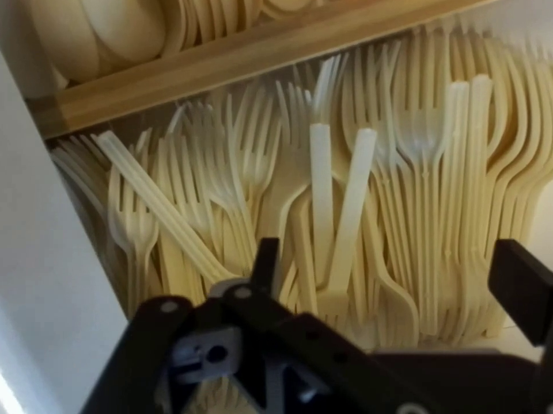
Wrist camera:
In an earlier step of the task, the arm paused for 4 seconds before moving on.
(1) Give the depth of the wooden divider at <210, 62> relative to the camera. Measure in cm. Tell me briefly.
Solution: I'd say 16.4 cm.
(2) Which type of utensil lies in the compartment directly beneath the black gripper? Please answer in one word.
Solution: Forks
(3) Checking: how far is the wooden divider at <210, 62> from the spot at <15, 338>? Measure in cm. Tell me briefly.
Solution: Straight line: 11.0 cm.
(4) The spot at <365, 94> is how far from the spot at <408, 279>? Measure in cm. Tell me briefly.
Solution: It's about 10.3 cm.
(5) What is the distance between the camera and the spot at <15, 338>? Measure in cm. Tell me briefly.
Solution: The camera is 11.2 cm from the spot at <15, 338>.
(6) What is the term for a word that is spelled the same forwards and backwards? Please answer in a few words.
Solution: A palindrome
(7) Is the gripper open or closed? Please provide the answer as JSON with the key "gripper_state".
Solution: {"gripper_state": "open"}
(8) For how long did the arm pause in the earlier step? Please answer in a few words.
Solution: 4 seconds
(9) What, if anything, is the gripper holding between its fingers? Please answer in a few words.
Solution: Nothing is clearly held
